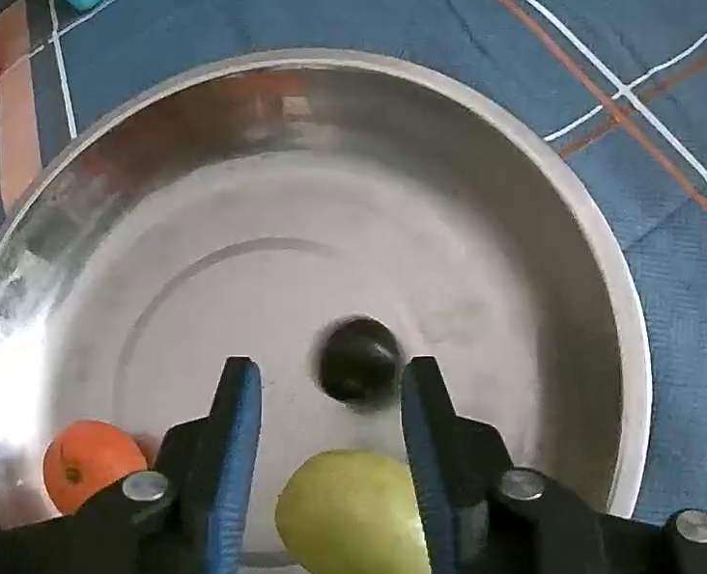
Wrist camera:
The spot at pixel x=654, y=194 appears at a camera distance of eighteen centimetres.
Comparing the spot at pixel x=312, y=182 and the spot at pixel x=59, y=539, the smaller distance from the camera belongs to the spot at pixel x=59, y=539.
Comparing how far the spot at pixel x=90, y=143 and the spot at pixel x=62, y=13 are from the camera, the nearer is the spot at pixel x=90, y=143.
